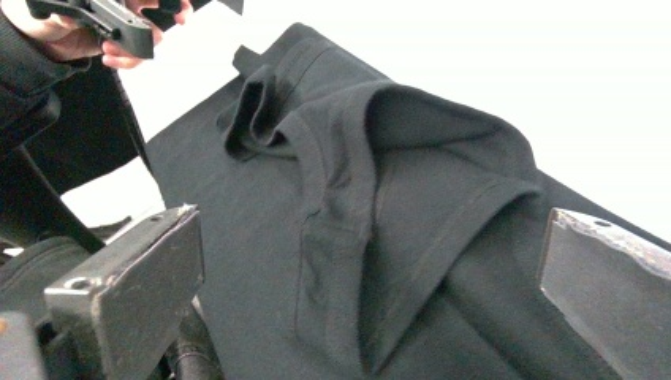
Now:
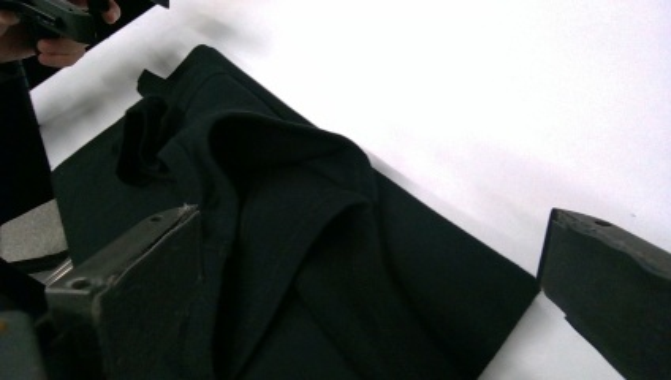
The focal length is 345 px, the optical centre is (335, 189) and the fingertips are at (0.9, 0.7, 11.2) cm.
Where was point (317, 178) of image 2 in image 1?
[463, 162]
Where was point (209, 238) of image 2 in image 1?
[344, 219]
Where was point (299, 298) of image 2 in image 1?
[449, 290]
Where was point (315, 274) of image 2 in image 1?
[473, 266]
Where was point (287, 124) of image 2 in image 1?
[443, 100]
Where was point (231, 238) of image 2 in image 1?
[369, 220]
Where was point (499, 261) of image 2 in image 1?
out of view
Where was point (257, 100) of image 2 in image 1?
[377, 76]
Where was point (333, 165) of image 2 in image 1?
[482, 150]
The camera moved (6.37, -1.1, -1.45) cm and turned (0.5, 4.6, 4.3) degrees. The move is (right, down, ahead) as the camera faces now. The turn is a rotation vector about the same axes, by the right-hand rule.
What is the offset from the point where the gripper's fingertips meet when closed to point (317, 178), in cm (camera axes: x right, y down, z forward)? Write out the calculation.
Match in image 1: (463, 162)
Lens distortion: small
Corrected for the turn = (463, 162) rotated by (-0.5, -4.6, -4.3) degrees = (430, 157)
Parallax in x = 430 - 317 = 113 px
Pixels from centre = 430 - 335 = 95 px
Depth = (focal length * move right - pixels from centre * move ahead) / parallax = (345 * 6.37 - 95 * (-1.45)) / 113 = (2197.65 - (-137.75)) / 113 = 2335.4 / 113 = 20.7 cm
Right of the camera = (x - centre x) * depth / focal length = (317 - 335) * 20.7 / 345 = -1.1 cm
Down from the camera = (y - centre y) * depth / focal length = (178 - 189) * 20.7 / 345 = -0.7 cm
Offset = (right, down, depth) - fingertips = (-1.1, -0.7, 20.7) - (0.9, 0.7, 11.2) = (-2.0, -1.4, 9.5) cm
Between the fingers? no
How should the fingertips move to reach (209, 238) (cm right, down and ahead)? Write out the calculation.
Match in image 1: (344, 219)
Lens distortion: small
Corrected for the turn = (344, 219) rotated by (-0.5, -4.6, -4.3) degrees = (319, 222)
Parallax in x = 319 - 209 = 110 px
Pixels from centre = 319 - 335 = -16 px
Depth = (focal length * move right - pixels from centre * move ahead) / parallax = (345 * 6.37 - (-16) * (-1.45)) / 110 = (2197.65 - 23.2) / 110 = 2174.45 / 110 = 19.8 cm
Right of the camera = (x - centre x) * depth / focal length = (209 - 335) * 19.8 / 345 = -7.2 cm
Down from the camera = (y - centre y) * depth / focal length = (238 - 189) * 19.8 / 345 = 2.8 cm
Offset = (right, down, depth) - fingertips = (-7.2, 2.8, 19.8) - (0.9, 0.7, 11.2) = (-8.1, 2.1, 8.6) cm
Between the fingers? no
